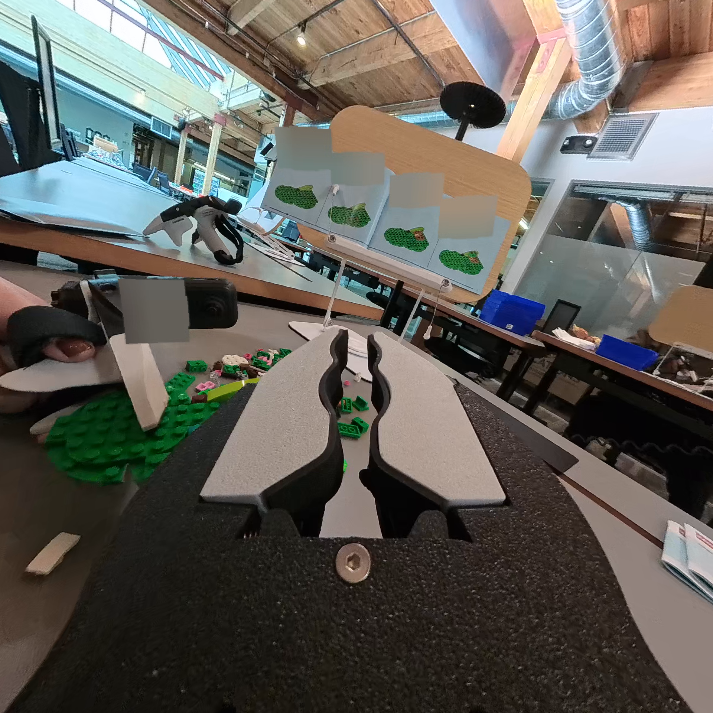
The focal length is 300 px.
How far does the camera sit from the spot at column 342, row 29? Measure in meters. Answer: The spot at column 342, row 29 appears at a camera distance of 4.008 meters.
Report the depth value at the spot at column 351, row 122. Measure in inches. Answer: Seen from the camera, the spot at column 351, row 122 lies at a depth of 19.0 inches.
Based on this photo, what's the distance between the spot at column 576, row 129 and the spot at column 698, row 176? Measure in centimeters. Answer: The distance of the spot at column 576, row 129 from the spot at column 698, row 176 is about 123.7 centimeters.
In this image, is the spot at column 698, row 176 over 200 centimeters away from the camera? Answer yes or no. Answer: yes
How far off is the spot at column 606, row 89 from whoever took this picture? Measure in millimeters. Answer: The range from the camera to the spot at column 606, row 89 is 2306 millimeters.
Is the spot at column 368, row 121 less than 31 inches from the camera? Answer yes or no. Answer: yes
